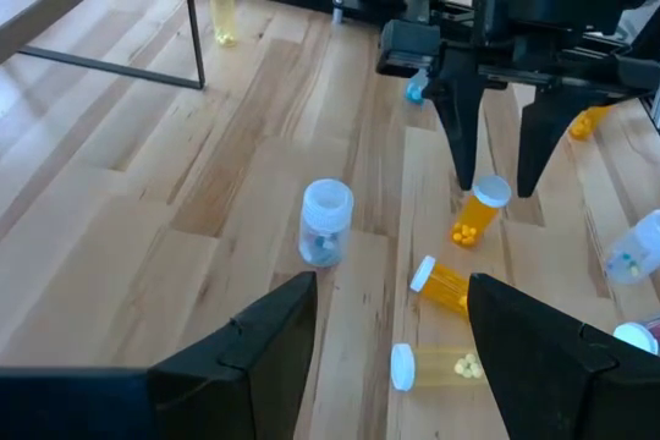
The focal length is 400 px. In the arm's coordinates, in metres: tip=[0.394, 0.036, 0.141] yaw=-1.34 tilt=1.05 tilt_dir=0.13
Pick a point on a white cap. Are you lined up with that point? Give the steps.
White cap: pixel (403, 361)
Where the gripper would land if lowered straight down: (340, 426)
Error right in the picture ≈ 0.034 m
Error up in the picture ≈ 0.031 m
Picture right, in the arm's axes = (cos(yaw), sin(yaw)) = (cos(-1.34), sin(-1.34)) = (0.229, -0.973)
Picture up, in the arm's axes = (-sin(yaw), cos(yaw)) = (0.973, 0.229)
Move = error right × picture right + error up × picture up = 0.034 × (0.229, -0.973) + 0.031 × (0.973, 0.229) = (0.038, -0.026) m
New position = tip + move = (0.394, 0.036) + (0.038, -0.026) = (0.432, 0.010) m
Length of the move = √(0.038² + (-0.026)²) = 0.046 m
Lined up (within 0.02 m)? 0.046 ≥ 0.02, so no
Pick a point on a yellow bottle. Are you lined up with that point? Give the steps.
Yellow bottle: pixel (490, 194)
Where the gripper would land if lowered straight down: (340, 426)
Error right in the picture ≈ 0.094 m
Error up in the picture ≈ 0.137 m
Picture right, in the arm's axes = (cos(yaw), sin(yaw)) = (cos(-1.34), sin(-1.34)) = (0.229, -0.973)
Picture up, in the arm's axes = (-sin(yaw), cos(yaw)) = (0.973, 0.229)
Move = error right × picture right + error up × picture up = 0.094 × (0.229, -0.973) + 0.137 × (0.973, 0.229) = (0.155, -0.060) m
New position = tip + move = (0.394, 0.036) + (0.155, -0.060) = (0.549, -0.024) m
Length of the move = √(0.155² + (-0.060)²) = 0.166 m
Lined up (within 0.02 m)? 0.166 ≥ 0.02, so no
